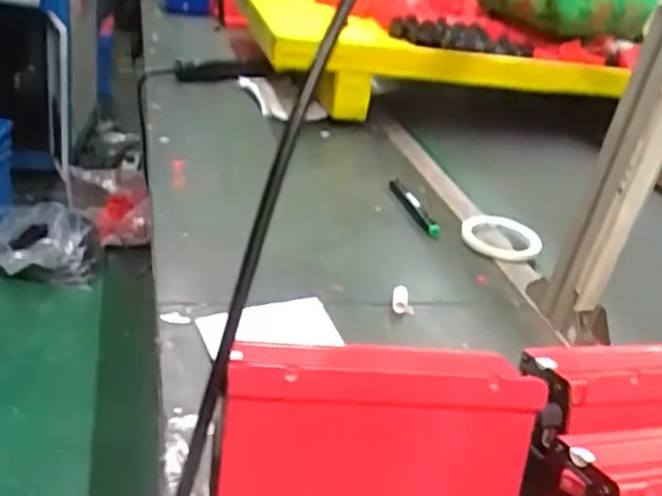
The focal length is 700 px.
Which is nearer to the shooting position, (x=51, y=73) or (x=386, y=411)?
(x=386, y=411)

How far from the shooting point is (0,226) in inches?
64.76

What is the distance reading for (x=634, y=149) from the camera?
60.7 cm

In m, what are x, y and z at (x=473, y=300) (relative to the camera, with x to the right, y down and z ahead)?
(0.149, 0.055, 0.732)

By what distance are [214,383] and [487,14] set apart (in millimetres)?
1154

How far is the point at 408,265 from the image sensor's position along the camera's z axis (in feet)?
2.598

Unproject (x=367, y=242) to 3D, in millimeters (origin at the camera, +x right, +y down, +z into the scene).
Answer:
(43, -7, 824)

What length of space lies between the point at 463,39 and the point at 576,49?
189mm

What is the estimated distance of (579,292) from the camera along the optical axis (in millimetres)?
681

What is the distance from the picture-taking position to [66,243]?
171.5 cm

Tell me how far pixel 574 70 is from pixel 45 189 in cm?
142.8

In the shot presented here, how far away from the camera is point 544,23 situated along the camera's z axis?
51.33 inches

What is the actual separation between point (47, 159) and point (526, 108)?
1.268m

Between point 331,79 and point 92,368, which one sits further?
point 92,368

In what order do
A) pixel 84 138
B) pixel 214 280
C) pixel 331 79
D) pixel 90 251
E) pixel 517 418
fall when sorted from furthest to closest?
pixel 84 138 → pixel 90 251 → pixel 331 79 → pixel 214 280 → pixel 517 418

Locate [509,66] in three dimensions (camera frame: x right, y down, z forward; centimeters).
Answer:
(27.7, -28.2, 109.3)

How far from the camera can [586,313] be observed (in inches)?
27.12

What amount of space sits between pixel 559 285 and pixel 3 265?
139.6 centimetres

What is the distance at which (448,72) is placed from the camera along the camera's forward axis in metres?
1.070

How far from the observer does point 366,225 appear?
857 mm

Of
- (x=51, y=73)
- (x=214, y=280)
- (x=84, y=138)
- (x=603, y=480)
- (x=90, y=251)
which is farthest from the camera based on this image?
(x=84, y=138)

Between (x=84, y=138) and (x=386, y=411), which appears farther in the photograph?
(x=84, y=138)

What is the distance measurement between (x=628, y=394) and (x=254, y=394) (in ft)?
0.689
